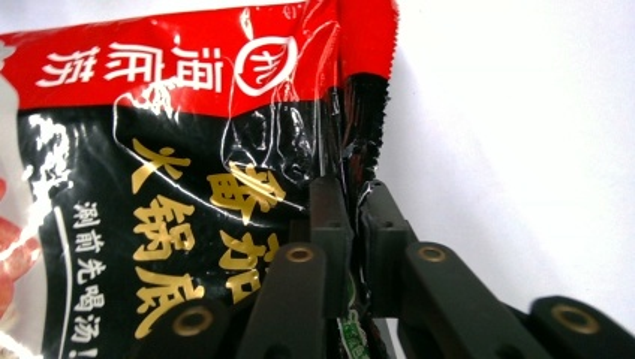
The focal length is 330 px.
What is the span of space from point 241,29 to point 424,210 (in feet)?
0.32

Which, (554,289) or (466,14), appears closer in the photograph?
(554,289)

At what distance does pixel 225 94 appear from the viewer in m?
0.10

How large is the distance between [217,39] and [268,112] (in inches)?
1.09

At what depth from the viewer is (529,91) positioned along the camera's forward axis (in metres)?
0.16

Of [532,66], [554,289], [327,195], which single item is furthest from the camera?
[532,66]

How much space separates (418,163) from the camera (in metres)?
0.14

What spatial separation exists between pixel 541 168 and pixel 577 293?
0.05 metres

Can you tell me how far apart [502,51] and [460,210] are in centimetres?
8.8

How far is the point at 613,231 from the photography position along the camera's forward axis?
140 mm

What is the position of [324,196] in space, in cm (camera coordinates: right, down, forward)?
(0.2, 0.4, 9.0)

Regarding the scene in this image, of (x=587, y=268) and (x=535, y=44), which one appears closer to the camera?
(x=587, y=268)

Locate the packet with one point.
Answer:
[172,172]

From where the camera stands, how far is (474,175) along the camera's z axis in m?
0.14

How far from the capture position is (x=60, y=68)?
0.305ft

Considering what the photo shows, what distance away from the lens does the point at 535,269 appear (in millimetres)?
133

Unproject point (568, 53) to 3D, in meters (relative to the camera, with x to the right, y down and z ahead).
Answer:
(0.129, -0.065, 0.165)

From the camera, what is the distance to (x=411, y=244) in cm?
7.4
